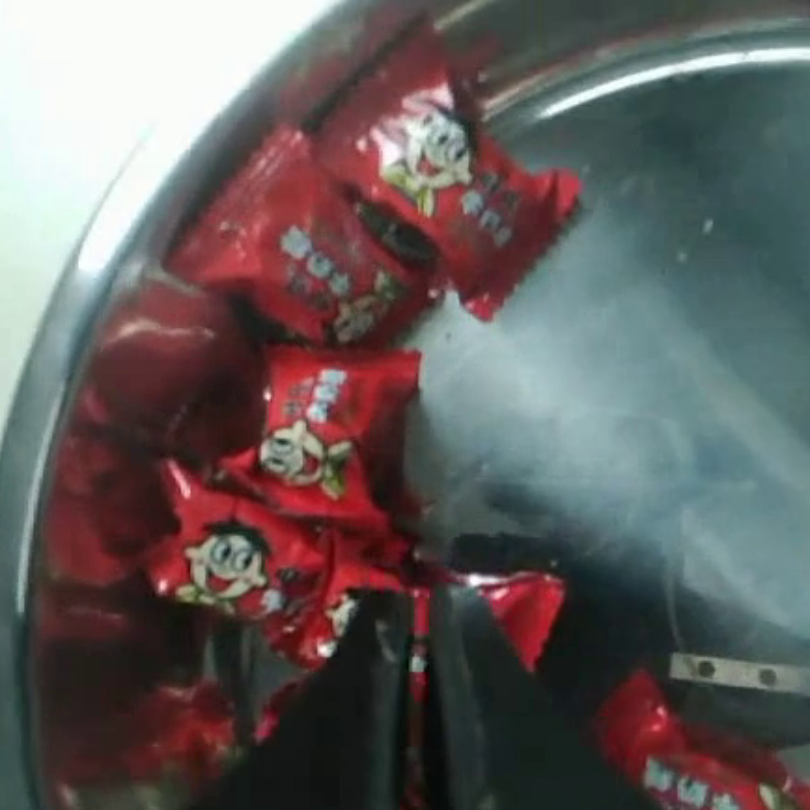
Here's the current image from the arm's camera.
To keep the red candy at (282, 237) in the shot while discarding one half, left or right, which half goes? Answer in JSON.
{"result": "right"}
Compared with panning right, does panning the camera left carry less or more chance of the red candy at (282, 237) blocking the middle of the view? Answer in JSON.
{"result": "more"}
